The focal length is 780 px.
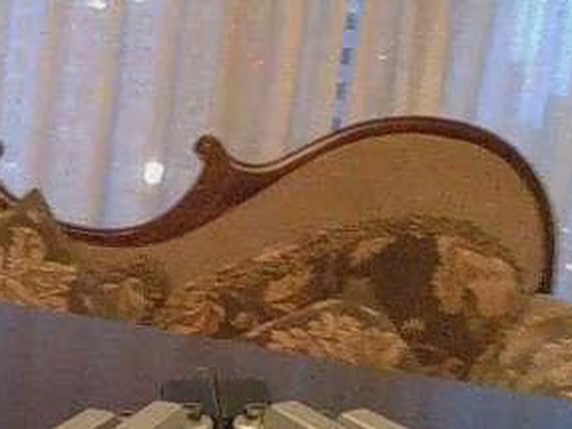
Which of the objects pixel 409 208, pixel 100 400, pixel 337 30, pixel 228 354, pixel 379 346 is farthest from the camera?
pixel 337 30

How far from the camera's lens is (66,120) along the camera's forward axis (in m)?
2.525

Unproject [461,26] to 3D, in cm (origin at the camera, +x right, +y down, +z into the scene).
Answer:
(52.8, -57.4, 247.5)

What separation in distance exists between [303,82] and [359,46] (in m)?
0.203

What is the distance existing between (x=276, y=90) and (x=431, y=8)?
53.2 cm

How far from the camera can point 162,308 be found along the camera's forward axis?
1648 mm

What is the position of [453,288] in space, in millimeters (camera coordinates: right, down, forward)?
(318, 143, 1567)

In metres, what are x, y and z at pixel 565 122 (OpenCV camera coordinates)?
(0.830, -0.277, 2.481)

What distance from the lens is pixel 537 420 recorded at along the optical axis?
556 mm

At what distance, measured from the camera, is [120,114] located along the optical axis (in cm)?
251.7

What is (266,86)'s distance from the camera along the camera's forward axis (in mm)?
2491

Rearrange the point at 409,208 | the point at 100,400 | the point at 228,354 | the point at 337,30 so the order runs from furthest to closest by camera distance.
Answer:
the point at 337,30 → the point at 409,208 → the point at 228,354 → the point at 100,400

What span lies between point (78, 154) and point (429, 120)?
47.89 inches

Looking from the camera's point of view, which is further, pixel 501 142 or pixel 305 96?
pixel 305 96

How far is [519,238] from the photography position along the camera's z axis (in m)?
1.798

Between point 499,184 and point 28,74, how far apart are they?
1552 millimetres

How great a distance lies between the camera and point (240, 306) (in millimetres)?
1593

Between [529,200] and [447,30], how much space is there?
2.760 feet

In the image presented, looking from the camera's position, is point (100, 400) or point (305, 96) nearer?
point (100, 400)

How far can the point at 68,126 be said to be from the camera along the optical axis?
2527 millimetres

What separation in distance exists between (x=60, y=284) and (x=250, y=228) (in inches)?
18.95

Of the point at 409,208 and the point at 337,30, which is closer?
the point at 409,208

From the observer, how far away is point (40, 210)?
163.3cm
